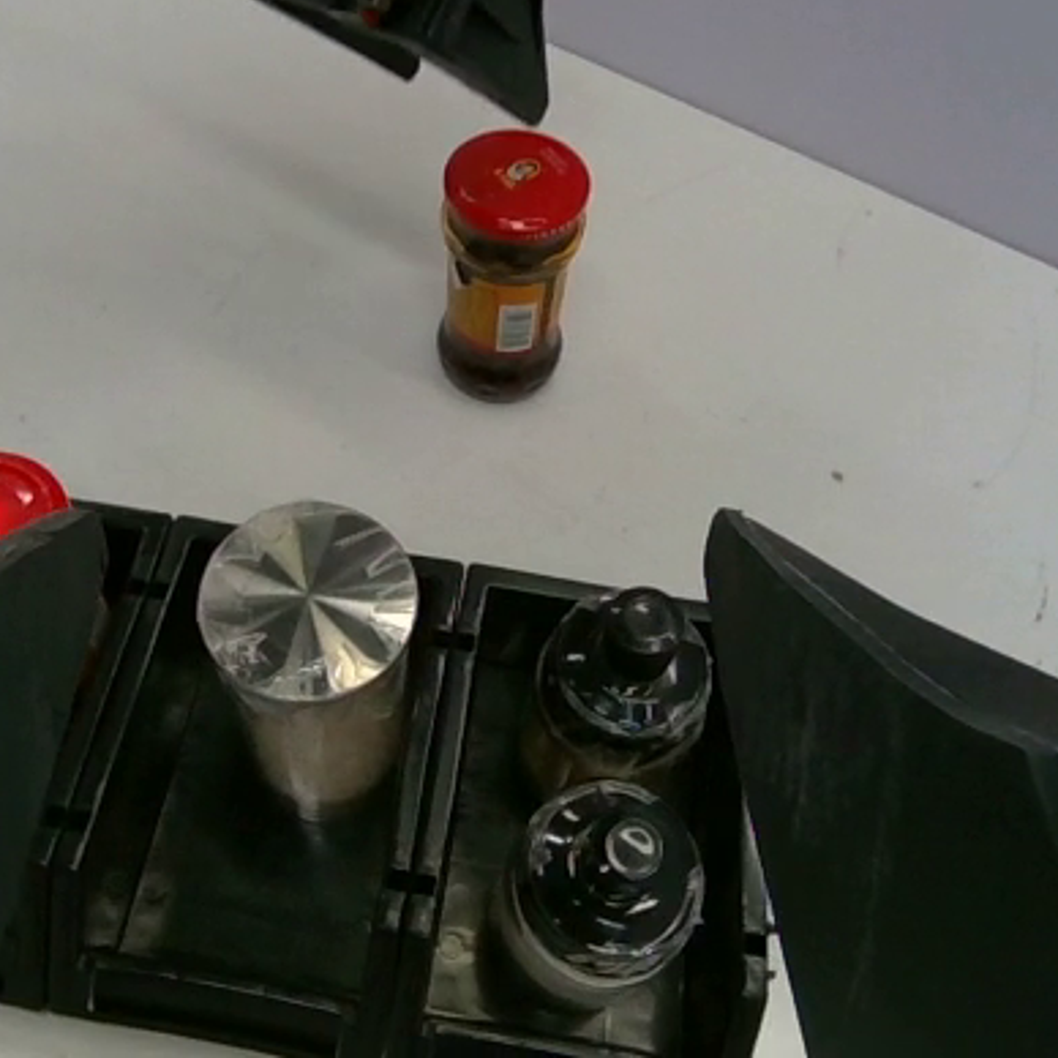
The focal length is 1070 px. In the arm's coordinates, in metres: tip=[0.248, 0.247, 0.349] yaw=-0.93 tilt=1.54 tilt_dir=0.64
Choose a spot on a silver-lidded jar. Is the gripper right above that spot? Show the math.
Silver-lidded jar: at (309, 601)
Going straight down, the gripper lands at: (412, 933)
Offset right in the picture ≈ -0.033 m
Offset up in the picture ≈ 0.080 m
Picture right, in the arm's axes = (cos(yaw), sin(yaw)) = (cos(-0.93), sin(-0.93)) = (0.598, -0.802)
Picture up, in the arm's axes = (-sin(yaw), cos(yaw)) = (0.802, 0.598)
Move = offset right * picture right + offset up * picture up = -0.033 * (0.598, -0.802) + 0.080 * (0.802, 0.598) = (0.044, 0.074) m
Target = tip + move = (0.248, 0.247) + (0.044, 0.074) = (0.292, 0.321) m
Distance to move = sqrt(0.044^2 + 0.074^2) = 0.086 m
Lined up (within 0.02 m)? 0.086 >= 0.02, so no
